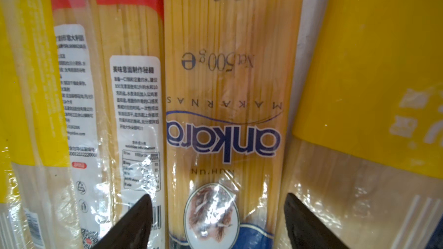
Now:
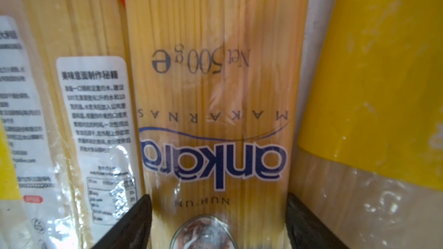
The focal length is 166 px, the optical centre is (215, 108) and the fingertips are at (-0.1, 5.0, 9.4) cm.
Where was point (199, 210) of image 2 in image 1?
[210, 178]
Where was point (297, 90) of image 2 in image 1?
[290, 87]
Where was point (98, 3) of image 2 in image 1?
[144, 17]
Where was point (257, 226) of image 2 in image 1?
[255, 195]
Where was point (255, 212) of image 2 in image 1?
[254, 182]
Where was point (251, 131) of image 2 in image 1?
[253, 117]
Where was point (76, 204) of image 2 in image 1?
[112, 171]
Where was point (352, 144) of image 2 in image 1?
[332, 131]
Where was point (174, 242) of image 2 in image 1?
[188, 203]
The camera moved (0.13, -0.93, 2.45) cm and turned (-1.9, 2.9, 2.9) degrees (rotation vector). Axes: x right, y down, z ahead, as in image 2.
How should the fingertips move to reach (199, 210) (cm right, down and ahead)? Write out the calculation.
In image 1: (210, 178)
Lens distortion: small
Without the rotation = (210, 178) rotated by (1.9, -2.9, -2.9) degrees = (205, 172)
Disparity in y = 172 - 210 = -38 px
Pixels from centre = 172 - 108 = 64 px
Depth = (focal length * move down - pixels from centre * move ahead) / disparity = (166 * (-0.93) - 64 * 2.45) / (-38) = (-154.38 - 156.8) / (-38) = -311.18 / (-38) = 8.2 cm
Right of the camera ~ -0.8 cm
Down from the camera ~ 4.7 cm
From the fingertips = (right, down, depth) - fingertips = (-0.8, 4.7, 8.2) - (-0.1, 5.0, 9.4) = (-0.7, -0.3, -1.2) cm
Between the fingers? yes
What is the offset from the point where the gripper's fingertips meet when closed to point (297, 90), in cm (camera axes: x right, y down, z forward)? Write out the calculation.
In image 1: (290, 87)
Lens distortion: small
Without the rotation = (290, 87) rotated by (1.9, -2.9, -2.9) degrees = (279, 78)
Disparity in x = 279 - 297 = -18 px
Pixels from centre = 279 - 215 = 64 px
Depth = (focal length * move right - pixels from centre * move ahead) / disparity = (166 * 0.13 - 64 * 2.45) / (-18) = (21.58 - 156.8) / (-18) = -135.22 / (-18) = 7.5 cm
Right of the camera = (x - centre x) * depth / focal length = (297 - 215) * 7.5 / 166 = 3.7 cm
Down from the camera = (y - centre y) * depth / focal length = (90 - 108) * 7.5 / 166 = -0.8 cm
From the fingertips = (right, down, depth) - fingertips = (3.7, -0.8, 7.5) - (-0.1, 5.0, 9.4) = (3.8, -5.8, -1.9) cm
Between the fingers? no
